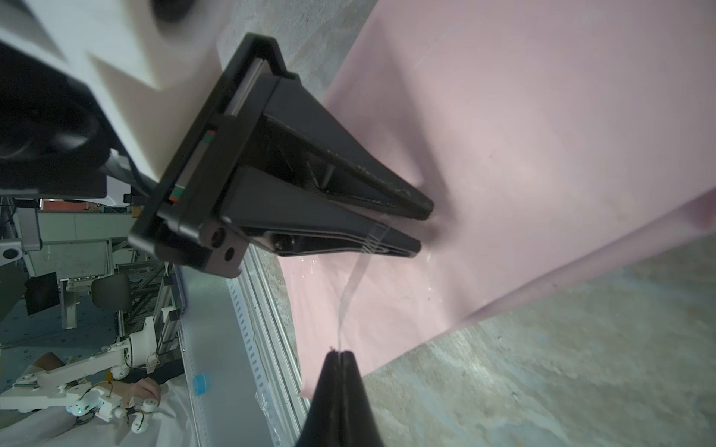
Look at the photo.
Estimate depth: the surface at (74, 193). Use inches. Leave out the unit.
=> 5.4
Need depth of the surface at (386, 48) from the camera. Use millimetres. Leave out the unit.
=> 121
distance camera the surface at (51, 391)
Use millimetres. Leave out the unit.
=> 645
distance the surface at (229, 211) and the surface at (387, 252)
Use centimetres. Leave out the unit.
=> 6.7
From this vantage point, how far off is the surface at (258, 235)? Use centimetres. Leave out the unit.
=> 11.7
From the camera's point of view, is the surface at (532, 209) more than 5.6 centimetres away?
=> yep
